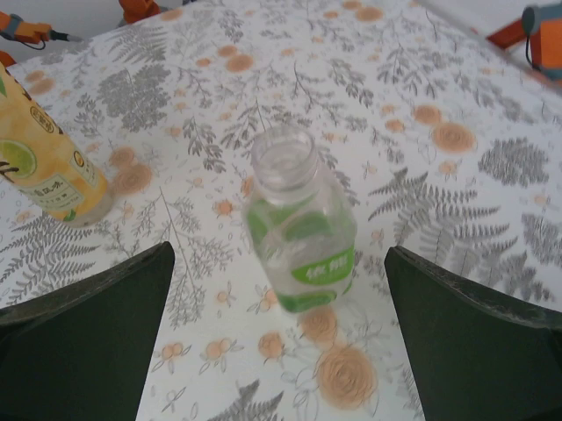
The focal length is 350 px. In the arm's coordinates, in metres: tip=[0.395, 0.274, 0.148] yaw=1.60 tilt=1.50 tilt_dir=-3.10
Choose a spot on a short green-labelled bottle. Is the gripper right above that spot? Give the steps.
Short green-labelled bottle: pixel (303, 224)
Where the gripper would land: (302, 340)
Gap right in the image ≈ 0.011 m
Gap up in the image ≈ 0.022 m
Image right, in the arm's axes = (cos(yaw), sin(yaw)) = (cos(1.60), sin(1.60)) = (-0.029, 1.000)
Image up, in the arm's axes = (-sin(yaw), cos(yaw)) = (-1.000, -0.029)
Move = gap right × image right + gap up × image up = 0.011 × (-0.029, 1.000) + 0.022 × (-1.000, -0.029) = (-0.022, 0.010) m
Target = tip + move = (0.395, 0.274) + (-0.022, 0.010) = (0.373, 0.284) m
Distance to move = √((-0.022)² + 0.010²) = 0.024 m
Lined up (within 0.02 m)? 0.024 ≥ 0.02, so no
